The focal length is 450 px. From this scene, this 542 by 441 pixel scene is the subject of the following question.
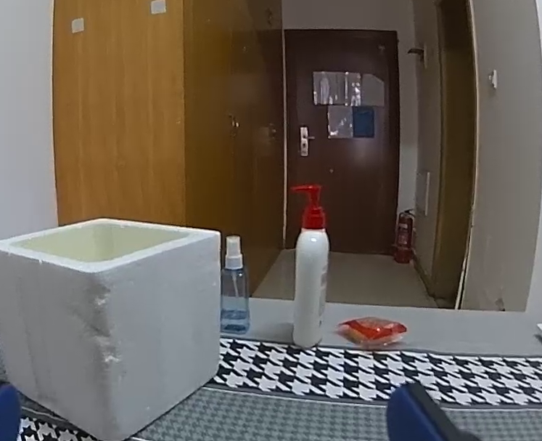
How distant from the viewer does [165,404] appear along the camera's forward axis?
0.385 m

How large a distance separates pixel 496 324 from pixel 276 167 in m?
3.114

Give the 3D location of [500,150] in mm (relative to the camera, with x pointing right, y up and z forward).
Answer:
(996, 314, 1723)

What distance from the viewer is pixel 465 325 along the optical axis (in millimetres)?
613

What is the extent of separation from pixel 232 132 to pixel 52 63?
0.974 meters

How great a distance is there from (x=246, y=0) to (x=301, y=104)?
5.147ft

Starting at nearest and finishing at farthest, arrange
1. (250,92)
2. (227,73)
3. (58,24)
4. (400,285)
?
1. (58,24)
2. (227,73)
3. (250,92)
4. (400,285)

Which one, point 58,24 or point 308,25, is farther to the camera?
point 308,25

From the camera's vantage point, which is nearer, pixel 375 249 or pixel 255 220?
pixel 255 220

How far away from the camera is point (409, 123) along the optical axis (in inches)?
150.77

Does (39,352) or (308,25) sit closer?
(39,352)

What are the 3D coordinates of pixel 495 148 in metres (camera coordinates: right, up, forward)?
(1.008, 0.329, 1.784)

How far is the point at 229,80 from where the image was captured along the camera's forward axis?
7.134 feet

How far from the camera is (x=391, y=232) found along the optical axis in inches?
157.95

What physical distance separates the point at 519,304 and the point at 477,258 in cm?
61.5

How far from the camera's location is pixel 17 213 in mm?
1476

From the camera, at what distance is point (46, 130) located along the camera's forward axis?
162.2 cm

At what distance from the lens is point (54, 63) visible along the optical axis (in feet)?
5.302

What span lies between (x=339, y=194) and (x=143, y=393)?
3.779 metres

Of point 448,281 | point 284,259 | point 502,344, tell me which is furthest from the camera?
point 284,259

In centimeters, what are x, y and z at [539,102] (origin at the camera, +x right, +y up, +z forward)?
(93.4, 41.5, 129.0)

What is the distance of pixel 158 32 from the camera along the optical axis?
1.532 meters

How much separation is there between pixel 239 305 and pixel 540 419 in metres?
0.408
